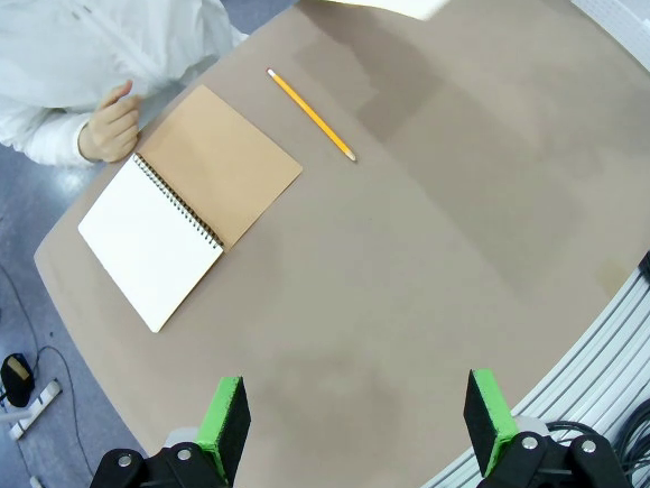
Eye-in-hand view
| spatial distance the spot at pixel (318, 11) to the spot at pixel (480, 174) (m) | 0.327 |
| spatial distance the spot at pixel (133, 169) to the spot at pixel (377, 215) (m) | 0.337 |
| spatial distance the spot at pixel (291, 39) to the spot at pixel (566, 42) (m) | 0.399 |
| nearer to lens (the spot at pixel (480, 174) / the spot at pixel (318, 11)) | spot at pixel (480, 174) |
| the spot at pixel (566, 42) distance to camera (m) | 0.465 |
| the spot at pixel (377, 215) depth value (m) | 0.464 |
